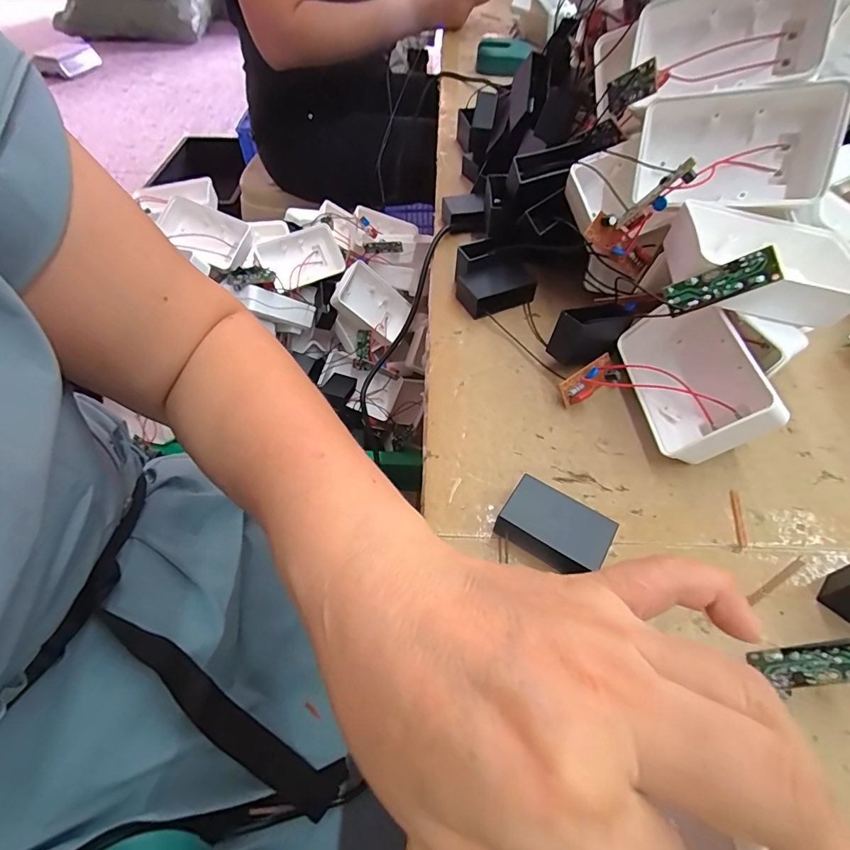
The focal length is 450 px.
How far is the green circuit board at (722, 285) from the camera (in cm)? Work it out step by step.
Edges: (664, 304), (779, 261)
Physical size ~ 5.7 cm
Apparent size = sqrt((779 - 664)**2 + (304 - 261)**2) = 123 px
Distance from the camera = focal length * physical size / apparent size = 450 * 5.7 / 123 = 20.9 cm
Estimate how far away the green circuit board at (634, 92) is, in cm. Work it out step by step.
Edges: (607, 108), (657, 70)
Physical size ~ 3.5 cm
Apparent size = sqrt((657 - 607)**2 + (108 - 70)**2) = 63 px
Distance from the camera = focal length * physical size / apparent size = 450 * 3.5 / 63 = 25.0 cm
